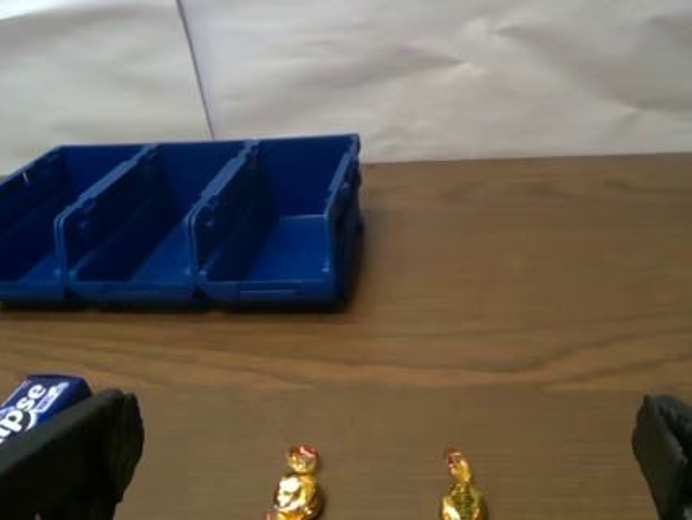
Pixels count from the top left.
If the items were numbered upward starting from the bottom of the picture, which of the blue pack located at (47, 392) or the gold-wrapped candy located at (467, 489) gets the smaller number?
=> the gold-wrapped candy
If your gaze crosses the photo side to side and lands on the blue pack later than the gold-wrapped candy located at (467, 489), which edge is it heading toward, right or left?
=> left
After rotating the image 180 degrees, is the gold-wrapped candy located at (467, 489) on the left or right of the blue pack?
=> left
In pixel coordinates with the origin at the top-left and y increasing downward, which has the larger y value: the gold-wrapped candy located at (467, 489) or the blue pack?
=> the gold-wrapped candy
